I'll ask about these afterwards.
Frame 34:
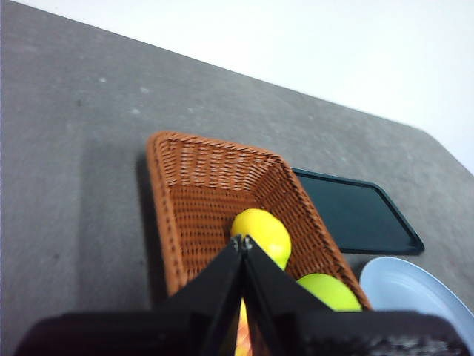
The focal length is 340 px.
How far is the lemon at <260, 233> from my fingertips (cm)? 20.5
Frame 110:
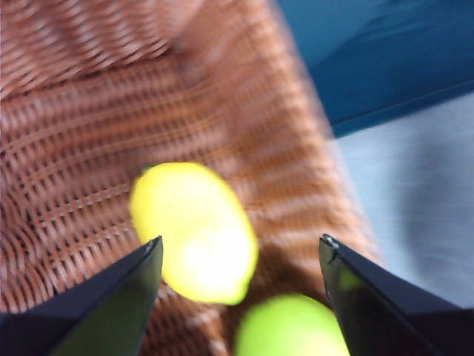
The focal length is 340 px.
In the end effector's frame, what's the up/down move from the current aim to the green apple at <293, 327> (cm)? down by 5.3
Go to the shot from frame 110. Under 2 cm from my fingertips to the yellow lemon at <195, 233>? Nope.
